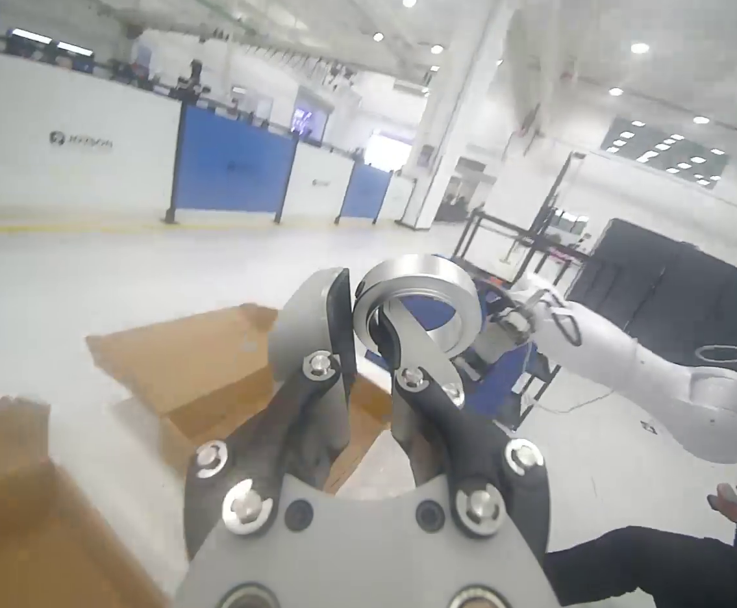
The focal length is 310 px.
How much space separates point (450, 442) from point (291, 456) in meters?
0.038

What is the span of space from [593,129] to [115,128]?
767.8 cm

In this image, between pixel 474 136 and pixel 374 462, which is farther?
pixel 474 136

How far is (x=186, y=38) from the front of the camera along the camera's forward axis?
4.511 metres

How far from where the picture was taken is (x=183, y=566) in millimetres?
314

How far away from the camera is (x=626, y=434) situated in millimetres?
2448

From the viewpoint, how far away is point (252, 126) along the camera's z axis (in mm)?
3255

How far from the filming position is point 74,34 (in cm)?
364.1

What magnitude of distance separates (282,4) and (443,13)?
2697 mm

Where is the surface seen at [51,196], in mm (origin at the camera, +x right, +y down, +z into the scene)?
(-2489, -840, 2260)

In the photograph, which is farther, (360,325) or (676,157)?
(676,157)

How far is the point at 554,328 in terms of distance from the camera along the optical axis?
441mm

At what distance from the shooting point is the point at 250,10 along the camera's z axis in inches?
195.02

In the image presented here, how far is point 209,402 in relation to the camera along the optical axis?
0.455 metres

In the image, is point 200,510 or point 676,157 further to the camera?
point 676,157

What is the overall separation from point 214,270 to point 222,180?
4.377 feet

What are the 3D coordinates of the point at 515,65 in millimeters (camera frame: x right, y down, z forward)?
(2859, -4632, 5755)

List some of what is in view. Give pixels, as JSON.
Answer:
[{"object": "metal ring", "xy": [417, 308]}]
